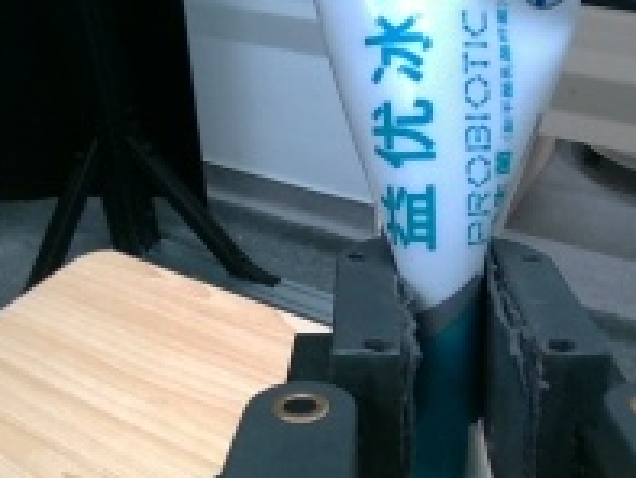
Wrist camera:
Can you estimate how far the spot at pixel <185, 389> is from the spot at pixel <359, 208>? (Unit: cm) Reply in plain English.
About 124 cm, straight-line.

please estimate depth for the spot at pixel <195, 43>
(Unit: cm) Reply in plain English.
Roughly 169 cm.

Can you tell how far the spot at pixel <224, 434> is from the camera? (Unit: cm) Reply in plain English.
44 cm.

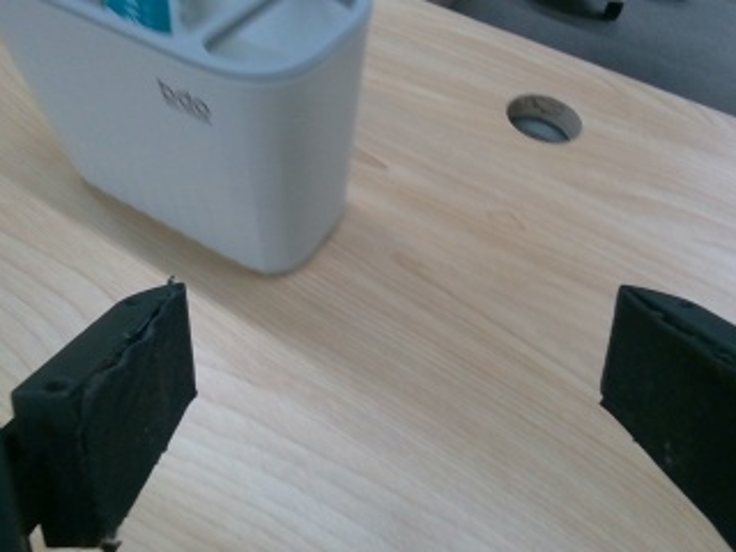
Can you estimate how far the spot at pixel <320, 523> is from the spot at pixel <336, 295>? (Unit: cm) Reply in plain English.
About 10 cm, straight-line.

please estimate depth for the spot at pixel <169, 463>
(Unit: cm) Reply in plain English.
Roughly 19 cm.

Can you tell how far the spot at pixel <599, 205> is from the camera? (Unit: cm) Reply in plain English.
29 cm.

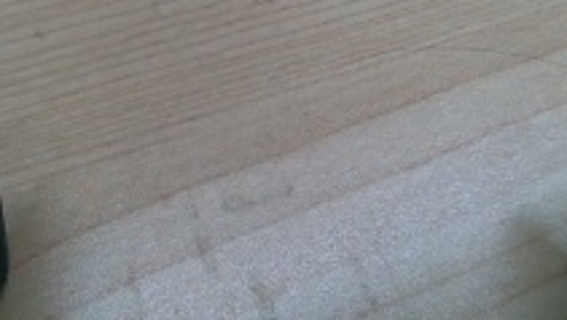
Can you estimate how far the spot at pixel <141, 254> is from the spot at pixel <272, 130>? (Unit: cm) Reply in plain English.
About 3 cm, straight-line.

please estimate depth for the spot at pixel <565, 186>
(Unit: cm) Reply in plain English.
Roughly 12 cm.

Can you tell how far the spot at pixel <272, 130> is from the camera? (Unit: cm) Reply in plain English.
11 cm.

